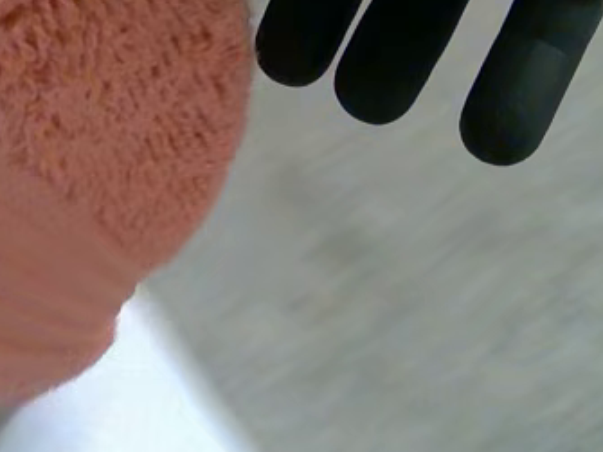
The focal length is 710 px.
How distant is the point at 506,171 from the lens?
532 millimetres

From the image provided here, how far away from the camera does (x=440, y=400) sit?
56.6cm

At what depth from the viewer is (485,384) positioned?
56.0 cm

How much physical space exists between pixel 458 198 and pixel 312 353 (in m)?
0.166

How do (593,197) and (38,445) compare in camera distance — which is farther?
(593,197)

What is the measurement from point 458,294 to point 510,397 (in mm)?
87

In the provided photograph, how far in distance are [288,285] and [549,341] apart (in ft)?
0.660

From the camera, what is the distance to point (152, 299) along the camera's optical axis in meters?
0.582

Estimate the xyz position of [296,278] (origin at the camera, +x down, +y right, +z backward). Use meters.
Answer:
(0.040, -0.004, -0.565)

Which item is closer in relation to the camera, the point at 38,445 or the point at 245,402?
the point at 38,445

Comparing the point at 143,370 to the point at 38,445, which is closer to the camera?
the point at 38,445

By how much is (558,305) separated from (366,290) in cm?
14.4

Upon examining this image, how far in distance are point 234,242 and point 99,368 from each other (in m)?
0.148

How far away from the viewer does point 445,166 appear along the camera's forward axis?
0.537m

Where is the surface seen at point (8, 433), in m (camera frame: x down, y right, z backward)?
(0.103, -0.146, -0.363)

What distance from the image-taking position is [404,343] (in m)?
0.563

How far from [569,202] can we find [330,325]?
8.00 inches

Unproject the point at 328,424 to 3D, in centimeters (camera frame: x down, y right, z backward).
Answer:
(15.4, 2.1, -58.1)

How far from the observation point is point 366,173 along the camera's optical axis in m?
0.545

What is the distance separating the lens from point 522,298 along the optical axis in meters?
0.546

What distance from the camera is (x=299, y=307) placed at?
569 millimetres
